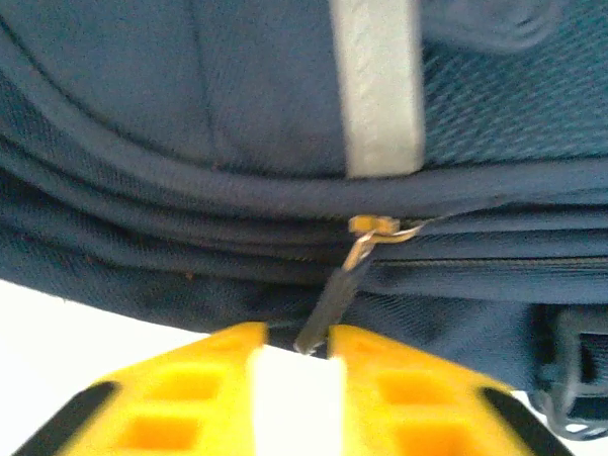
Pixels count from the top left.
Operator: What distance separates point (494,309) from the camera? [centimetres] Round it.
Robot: 10 cm from the camera.
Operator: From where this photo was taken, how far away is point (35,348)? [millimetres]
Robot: It's roughly 116 mm from the lens.
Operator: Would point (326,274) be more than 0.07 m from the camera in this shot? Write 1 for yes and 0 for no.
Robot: 1
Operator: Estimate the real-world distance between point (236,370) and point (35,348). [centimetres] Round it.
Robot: I get 8 cm.
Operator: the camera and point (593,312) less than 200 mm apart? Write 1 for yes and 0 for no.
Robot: 1
